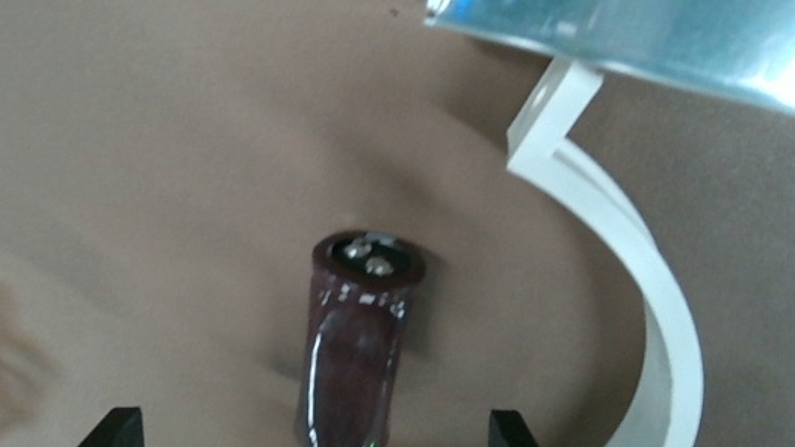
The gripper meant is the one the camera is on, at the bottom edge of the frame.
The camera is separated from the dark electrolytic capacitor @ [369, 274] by 5.9 in.
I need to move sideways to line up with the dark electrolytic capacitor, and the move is 0.6 in to the right.
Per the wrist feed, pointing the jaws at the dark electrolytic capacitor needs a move up.
